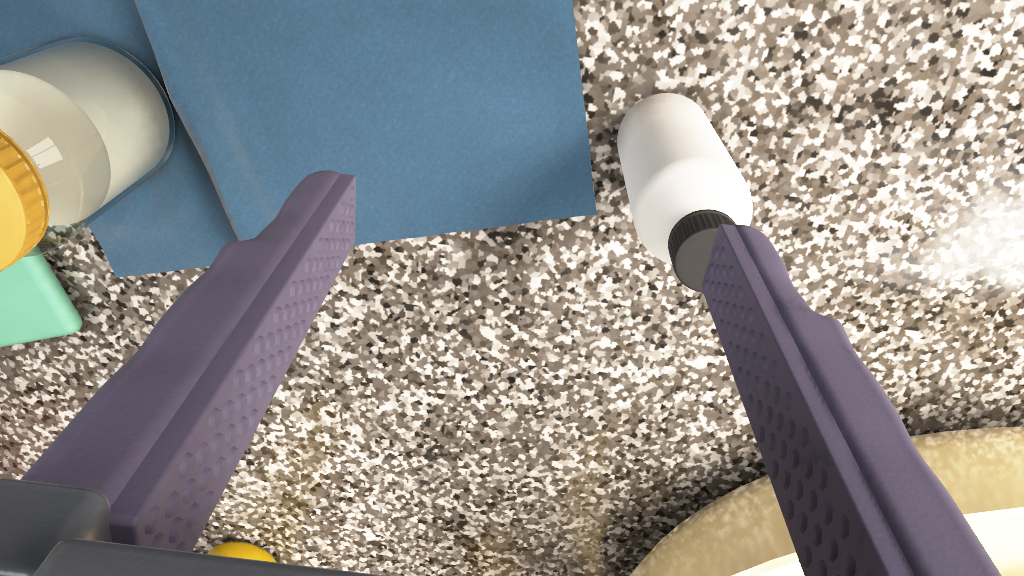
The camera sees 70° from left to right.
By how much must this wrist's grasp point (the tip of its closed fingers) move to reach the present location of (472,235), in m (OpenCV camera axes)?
(-0.030, -0.021, 0.307)

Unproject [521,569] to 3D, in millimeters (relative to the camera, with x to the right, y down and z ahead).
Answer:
(8, 242, 630)

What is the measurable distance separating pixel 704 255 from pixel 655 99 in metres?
0.148

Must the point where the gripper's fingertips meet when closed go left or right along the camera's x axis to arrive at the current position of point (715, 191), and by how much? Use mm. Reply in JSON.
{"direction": "right", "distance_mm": 82}

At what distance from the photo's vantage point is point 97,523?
0.074 metres

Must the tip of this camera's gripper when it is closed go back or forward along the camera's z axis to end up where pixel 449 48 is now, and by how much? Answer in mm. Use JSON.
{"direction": "forward", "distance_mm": 249}

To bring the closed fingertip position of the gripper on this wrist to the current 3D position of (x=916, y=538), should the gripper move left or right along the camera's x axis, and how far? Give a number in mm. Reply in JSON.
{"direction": "right", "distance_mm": 43}

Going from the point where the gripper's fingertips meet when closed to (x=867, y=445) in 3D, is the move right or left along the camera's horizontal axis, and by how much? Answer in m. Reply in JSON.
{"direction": "right", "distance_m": 0.044}

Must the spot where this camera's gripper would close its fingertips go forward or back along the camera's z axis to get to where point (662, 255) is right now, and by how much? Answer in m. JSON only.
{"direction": "forward", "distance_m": 0.168}

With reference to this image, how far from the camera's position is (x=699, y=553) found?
0.492m

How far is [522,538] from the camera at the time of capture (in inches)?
24.07

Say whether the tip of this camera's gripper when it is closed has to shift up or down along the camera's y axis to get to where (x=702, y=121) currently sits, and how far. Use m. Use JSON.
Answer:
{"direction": "up", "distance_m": 0.074}

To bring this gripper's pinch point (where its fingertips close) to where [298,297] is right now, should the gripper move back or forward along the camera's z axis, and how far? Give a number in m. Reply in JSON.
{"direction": "back", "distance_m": 0.040}

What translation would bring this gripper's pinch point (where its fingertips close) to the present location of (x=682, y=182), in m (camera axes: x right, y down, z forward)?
(0.069, -0.033, 0.152)

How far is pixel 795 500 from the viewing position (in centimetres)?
10.8

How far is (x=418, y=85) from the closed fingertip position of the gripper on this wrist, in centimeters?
28.7

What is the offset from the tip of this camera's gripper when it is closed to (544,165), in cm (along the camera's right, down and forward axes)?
(1.5, -6.2, 28.0)

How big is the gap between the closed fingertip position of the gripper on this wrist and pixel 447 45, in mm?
280

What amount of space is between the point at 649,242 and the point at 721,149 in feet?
0.193

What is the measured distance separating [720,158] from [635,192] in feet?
0.133
